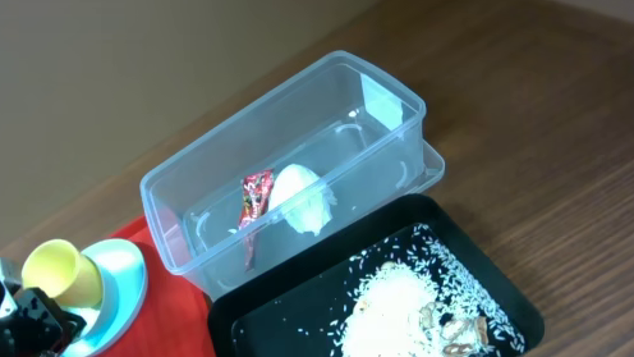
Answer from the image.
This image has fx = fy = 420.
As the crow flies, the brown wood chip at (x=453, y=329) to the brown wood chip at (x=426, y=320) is 0.024 metres.
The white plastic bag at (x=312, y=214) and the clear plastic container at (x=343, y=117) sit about 0.174 metres from each other.
